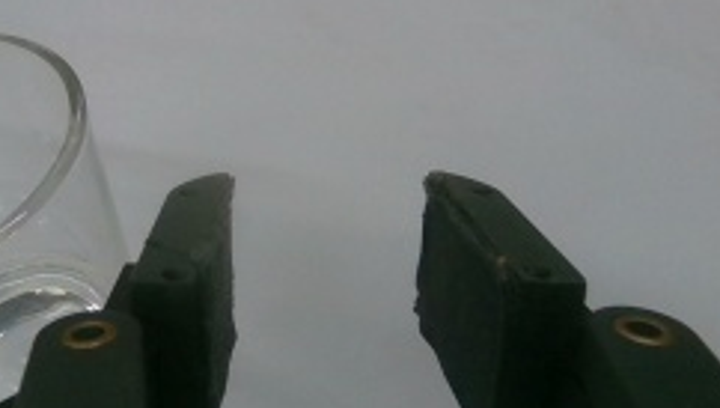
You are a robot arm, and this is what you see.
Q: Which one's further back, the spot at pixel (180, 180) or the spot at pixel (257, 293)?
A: The spot at pixel (180, 180).
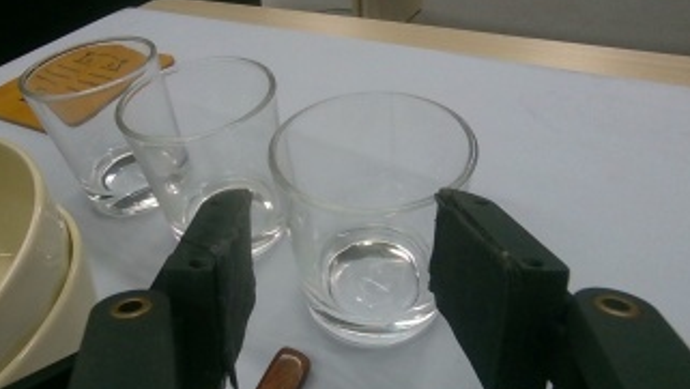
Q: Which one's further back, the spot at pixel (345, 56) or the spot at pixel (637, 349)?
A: The spot at pixel (345, 56).
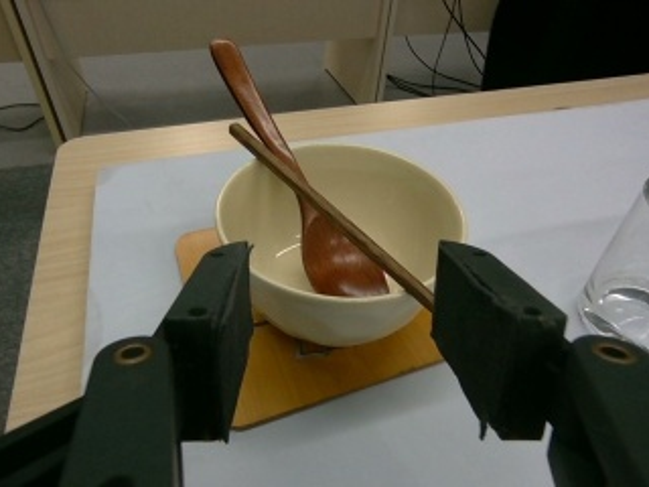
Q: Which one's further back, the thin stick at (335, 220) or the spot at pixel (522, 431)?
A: The thin stick at (335, 220).
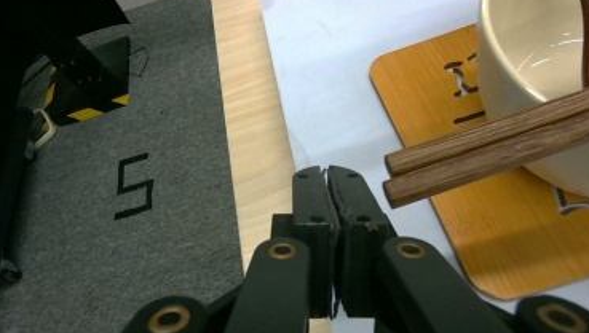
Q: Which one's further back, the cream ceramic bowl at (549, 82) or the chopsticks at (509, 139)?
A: The cream ceramic bowl.
